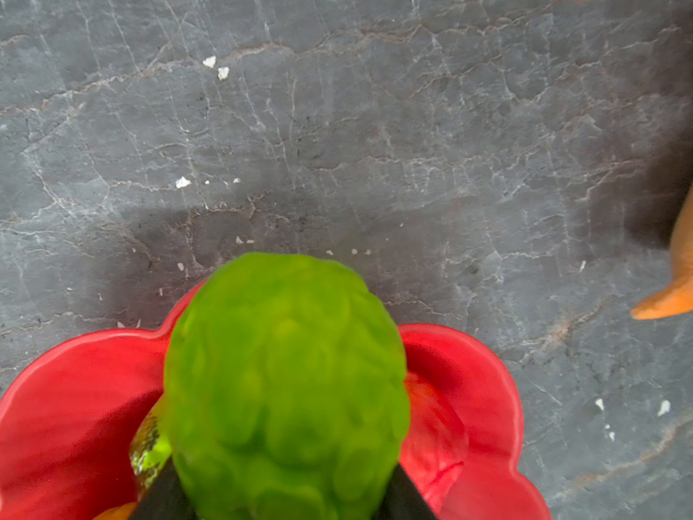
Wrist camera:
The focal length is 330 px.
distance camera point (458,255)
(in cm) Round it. Somewhere near 20 cm.
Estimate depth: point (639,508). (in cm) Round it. Around 26 cm.
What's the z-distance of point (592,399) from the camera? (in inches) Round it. Somewhere near 9 in.
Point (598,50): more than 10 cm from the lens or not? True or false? true
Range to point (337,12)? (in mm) The camera is 161 mm from point (337,12).
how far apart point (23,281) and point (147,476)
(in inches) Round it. That's roughly 4 in.
